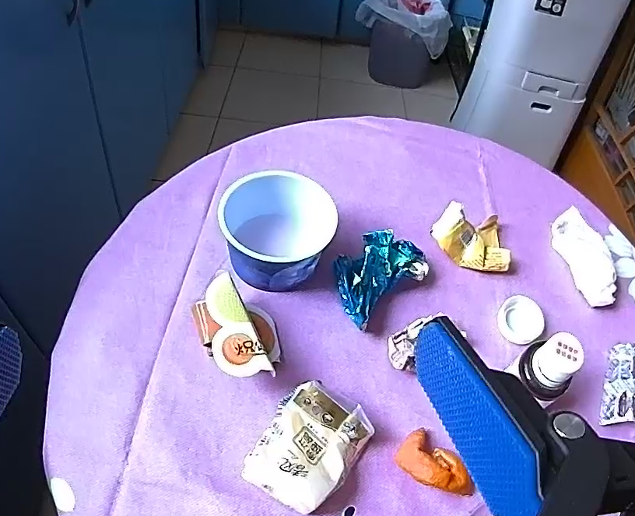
What's the difference between how far the spot at pixel column 405, row 13 is and how far the white snack bag seen at column 309, row 447 is from the camera? I need it in centimetres. Answer: 106.9
From this vantage point, how far off is the spot at pixel column 365, row 41? I need it in centimetres. Answer: 166.6
Can you tell how far the spot at pixel column 240, row 497 is from the camera? I need it in centimetres. Answer: 26.4
Has the spot at pixel column 538, row 313 got more than 19 cm of space between it and the camera? Reply YES or NO. Answer: YES.
Estimate depth: the spot at pixel column 22, row 275. I need it in centimetres. Answer: 54.0
The spot at pixel column 576, row 298 vs the spot at pixel column 94, row 4: is the first one farther from the camera? Reply YES or NO. Answer: NO.
